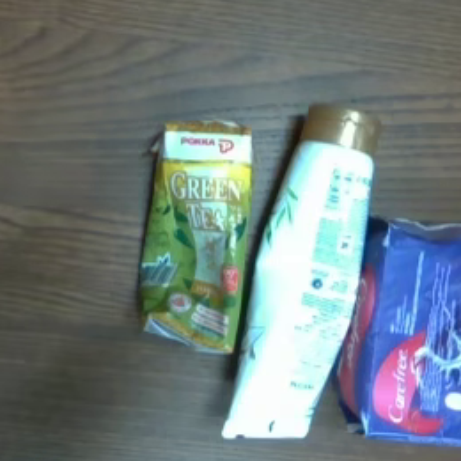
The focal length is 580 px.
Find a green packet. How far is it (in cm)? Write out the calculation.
Position in the image: (192, 263)
Edges: (184, 342), (209, 123)
Size in pixels = √((209 - 184)² + (342 - 123)²) = 220 px
True size ≈ 12.8 cm
Depth = focal length × true size / size in pixels = 580 × 12.8 / 220 = 33.7 cm
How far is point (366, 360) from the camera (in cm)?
33.5
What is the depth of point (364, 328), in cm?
33.9
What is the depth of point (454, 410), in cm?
33.0
